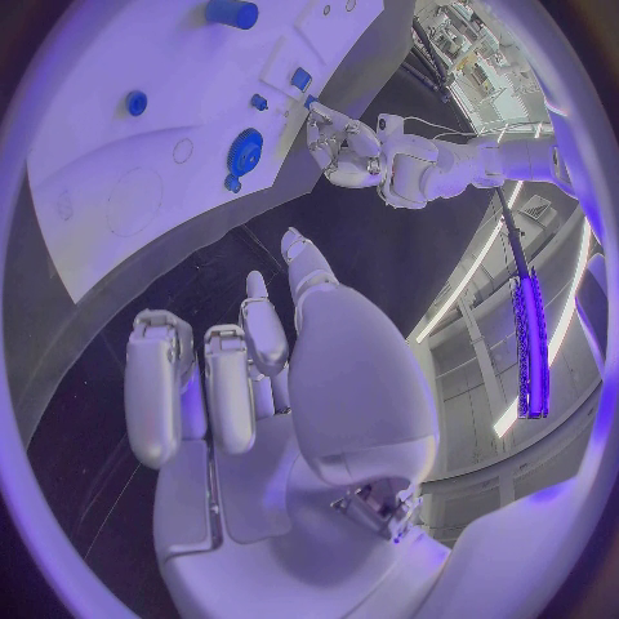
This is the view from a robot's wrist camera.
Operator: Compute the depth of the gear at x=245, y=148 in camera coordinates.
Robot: Estimated at 7.3 in.
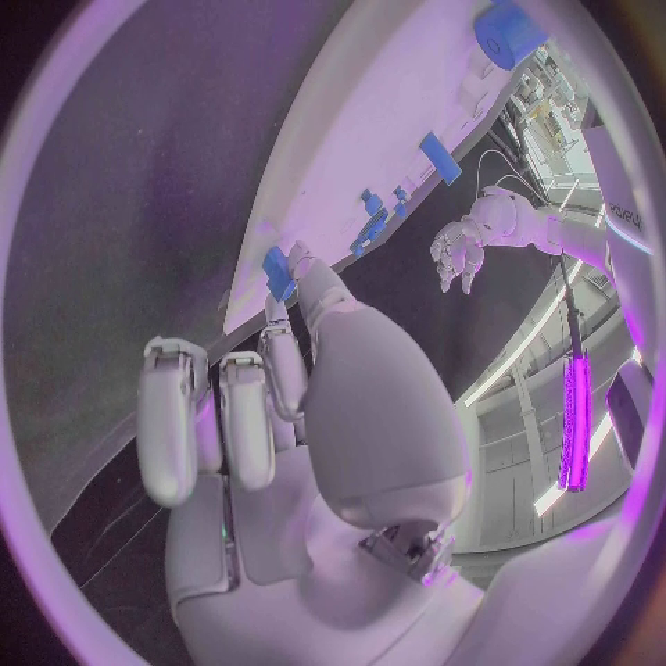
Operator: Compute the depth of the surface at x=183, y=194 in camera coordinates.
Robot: Estimated at 1.8 in.
